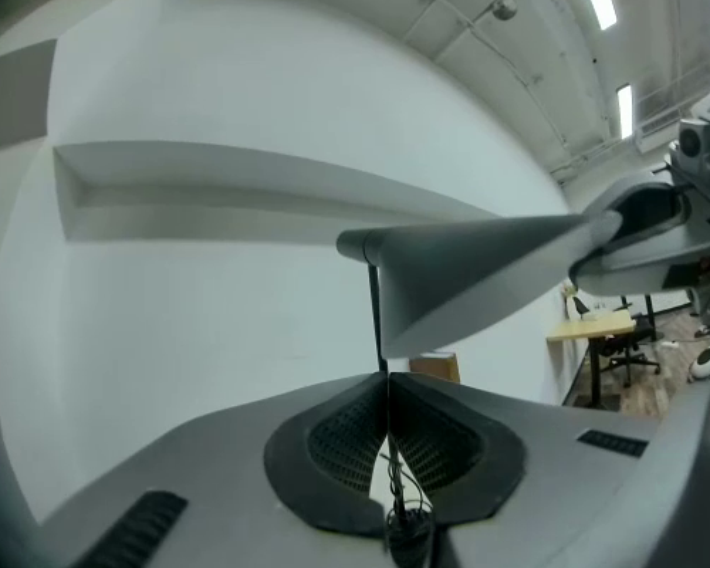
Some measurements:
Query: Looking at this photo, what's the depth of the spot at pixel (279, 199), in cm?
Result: 56.2 centimetres.
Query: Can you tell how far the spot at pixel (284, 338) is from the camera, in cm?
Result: 49.1 centimetres.
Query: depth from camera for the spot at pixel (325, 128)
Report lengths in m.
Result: 0.489 metres.
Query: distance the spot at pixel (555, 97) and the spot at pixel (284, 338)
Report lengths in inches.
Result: 140.0 inches.
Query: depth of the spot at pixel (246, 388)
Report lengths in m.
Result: 0.428 metres.
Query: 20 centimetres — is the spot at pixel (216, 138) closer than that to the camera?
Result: No.
